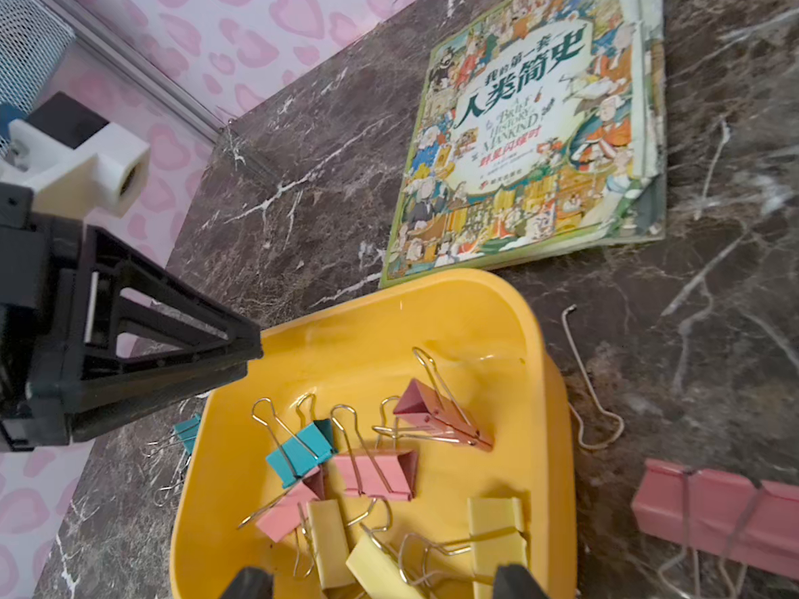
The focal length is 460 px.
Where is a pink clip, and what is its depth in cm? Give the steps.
Position in the image: (724, 519)
Edge pixels: (719, 557), (742, 476)
Size in the image = √((742 - 719)² + (557 - 476)²) = 84 px
Actual size ≈ 2.8 cm
Distance from the camera = focal length × actual size / size in the image = 460 × 2.8 / 84 = 15.3 cm
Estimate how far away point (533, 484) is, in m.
0.154
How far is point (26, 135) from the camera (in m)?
0.195
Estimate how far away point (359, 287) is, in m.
0.368
